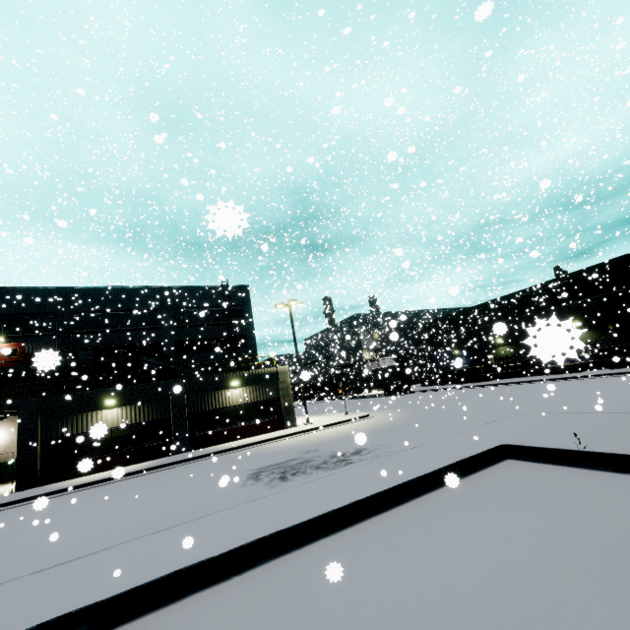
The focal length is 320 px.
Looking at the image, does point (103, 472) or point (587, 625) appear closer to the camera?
point (587, 625)

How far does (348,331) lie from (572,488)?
56227 millimetres

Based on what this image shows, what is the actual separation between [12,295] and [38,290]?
1.75 meters

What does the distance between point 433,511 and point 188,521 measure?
6.08m

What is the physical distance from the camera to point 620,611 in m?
3.65

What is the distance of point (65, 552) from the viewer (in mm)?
8188

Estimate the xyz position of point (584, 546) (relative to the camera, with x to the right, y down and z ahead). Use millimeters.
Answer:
(4410, 3798, 5160)

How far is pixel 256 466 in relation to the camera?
14.5 m

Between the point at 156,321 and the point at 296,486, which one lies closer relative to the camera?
the point at 296,486

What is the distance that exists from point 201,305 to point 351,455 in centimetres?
2439

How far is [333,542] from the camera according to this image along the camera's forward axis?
21.9 ft

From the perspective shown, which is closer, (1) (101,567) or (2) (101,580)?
(2) (101,580)

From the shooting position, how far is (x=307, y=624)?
451cm

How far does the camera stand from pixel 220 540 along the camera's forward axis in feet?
21.8

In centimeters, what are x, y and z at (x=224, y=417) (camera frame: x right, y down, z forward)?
(-666, 760, 2328)

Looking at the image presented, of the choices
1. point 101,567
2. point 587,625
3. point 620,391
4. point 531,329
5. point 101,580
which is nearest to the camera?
point 531,329

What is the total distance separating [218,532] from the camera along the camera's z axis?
7102mm

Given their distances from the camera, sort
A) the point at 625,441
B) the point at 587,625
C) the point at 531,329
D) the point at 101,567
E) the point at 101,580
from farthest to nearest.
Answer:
the point at 625,441
the point at 101,567
the point at 101,580
the point at 587,625
the point at 531,329

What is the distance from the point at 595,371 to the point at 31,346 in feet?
154

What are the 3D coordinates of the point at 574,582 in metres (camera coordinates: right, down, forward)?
(3.64, 3.75, 4.42)

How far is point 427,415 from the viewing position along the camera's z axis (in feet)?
66.9

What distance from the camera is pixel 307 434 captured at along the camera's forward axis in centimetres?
2142

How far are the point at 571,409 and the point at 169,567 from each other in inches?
673
